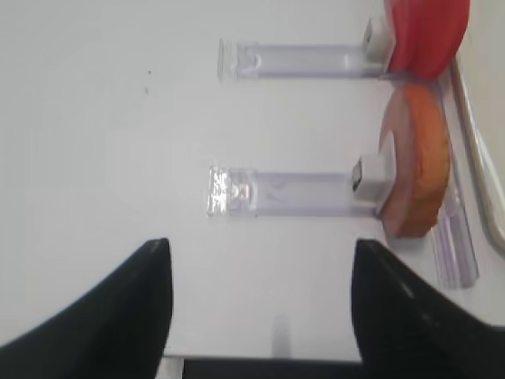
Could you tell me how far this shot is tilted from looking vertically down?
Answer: 24 deg.
